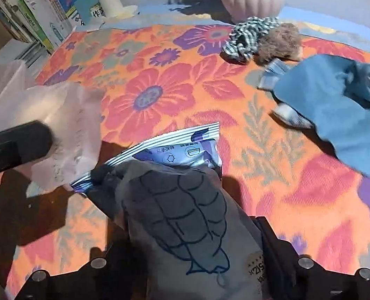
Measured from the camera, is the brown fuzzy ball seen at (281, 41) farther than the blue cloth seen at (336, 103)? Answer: Yes
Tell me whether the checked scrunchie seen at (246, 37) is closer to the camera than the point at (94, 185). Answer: No
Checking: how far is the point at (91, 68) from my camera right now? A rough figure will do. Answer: 12 inches
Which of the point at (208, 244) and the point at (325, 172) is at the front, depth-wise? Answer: The point at (208, 244)
